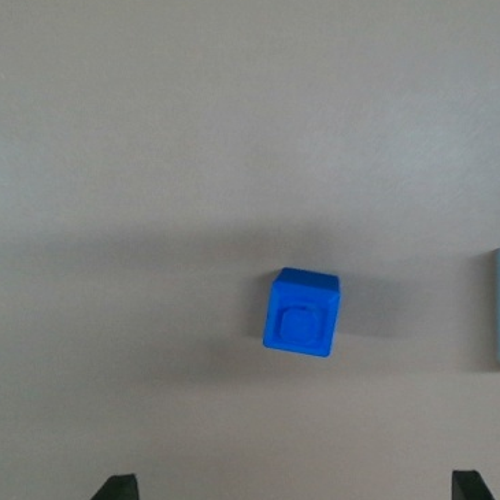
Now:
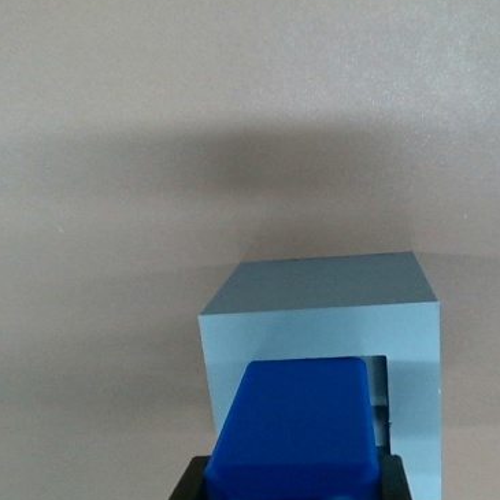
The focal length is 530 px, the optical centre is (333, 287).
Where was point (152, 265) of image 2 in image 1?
[441, 251]
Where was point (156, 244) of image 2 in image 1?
[446, 237]
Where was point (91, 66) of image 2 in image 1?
[419, 121]
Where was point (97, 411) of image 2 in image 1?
[386, 359]
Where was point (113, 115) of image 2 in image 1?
[428, 152]
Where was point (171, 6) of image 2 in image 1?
[475, 86]
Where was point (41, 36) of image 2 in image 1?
[390, 102]
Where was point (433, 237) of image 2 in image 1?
out of view
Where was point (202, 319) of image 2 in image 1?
out of view
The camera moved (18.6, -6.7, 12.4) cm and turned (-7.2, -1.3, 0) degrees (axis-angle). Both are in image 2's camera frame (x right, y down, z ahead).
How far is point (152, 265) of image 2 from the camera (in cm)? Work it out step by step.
In image 1: (441, 251)
Lens distortion: small
Without the rotation = (441, 251) rotated by (7.2, 1.3, 0) degrees = (456, 183)
Shift in x = 456 - 152 = 304 px
Pixels from centre = 456 - 333 = 123 px
Depth = (focal length * move right - pixels from centre * move ahead) / shift = (530 * 18.6 - 123 * 12.4) / 304 = (9858 - 1525.2) / 304 = 8332.8 / 304 = 27.4 cm
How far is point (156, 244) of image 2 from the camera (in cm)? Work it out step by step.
In image 1: (446, 237)
Lens distortion: small
Without the rotation = (446, 237) rotated by (7.2, 1.3, 0) degrees = (461, 168)
Shift in x = 461 - 156 = 305 px
Pixels from centre = 461 - 333 = 128 px
Depth = (focal length * move right - pixels from centre * move ahead) / shift = (530 * 18.6 - 128 * 12.4) / 305 = (9858 - 1587.2) / 305 = 8270.8 / 305 = 27.1 cm
